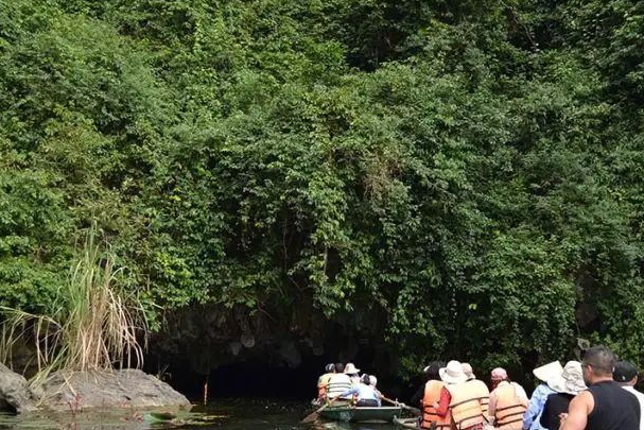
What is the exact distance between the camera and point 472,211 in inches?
644

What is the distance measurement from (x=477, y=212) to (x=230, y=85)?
6422 millimetres

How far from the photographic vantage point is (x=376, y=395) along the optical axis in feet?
47.1

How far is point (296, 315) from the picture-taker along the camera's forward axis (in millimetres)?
17003

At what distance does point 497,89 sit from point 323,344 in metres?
7.22

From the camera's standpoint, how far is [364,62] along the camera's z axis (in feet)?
72.0

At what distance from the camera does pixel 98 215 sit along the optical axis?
15372 mm

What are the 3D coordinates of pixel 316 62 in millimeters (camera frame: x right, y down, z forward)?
(-123, -3737, 21015)

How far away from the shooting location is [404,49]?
2090 centimetres

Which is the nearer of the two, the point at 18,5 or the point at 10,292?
the point at 10,292

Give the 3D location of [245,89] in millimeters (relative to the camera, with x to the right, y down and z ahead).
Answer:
(-1632, -2675, 18390)

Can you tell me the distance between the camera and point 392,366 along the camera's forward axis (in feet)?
58.7

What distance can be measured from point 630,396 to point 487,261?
991cm

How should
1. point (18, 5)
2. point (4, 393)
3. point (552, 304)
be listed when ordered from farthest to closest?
point (18, 5) > point (552, 304) > point (4, 393)

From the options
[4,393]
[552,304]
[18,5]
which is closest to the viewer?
[4,393]

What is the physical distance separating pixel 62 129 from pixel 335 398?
719cm

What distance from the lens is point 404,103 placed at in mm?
17300

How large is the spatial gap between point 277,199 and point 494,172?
4.98 metres

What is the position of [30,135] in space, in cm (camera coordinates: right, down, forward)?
(-546, -148, 1614)

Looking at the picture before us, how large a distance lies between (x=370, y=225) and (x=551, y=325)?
3892 mm

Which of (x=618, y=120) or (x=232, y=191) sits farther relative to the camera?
(x=618, y=120)

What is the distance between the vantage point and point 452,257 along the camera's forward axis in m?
15.9

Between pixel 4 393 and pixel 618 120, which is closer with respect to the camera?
pixel 4 393
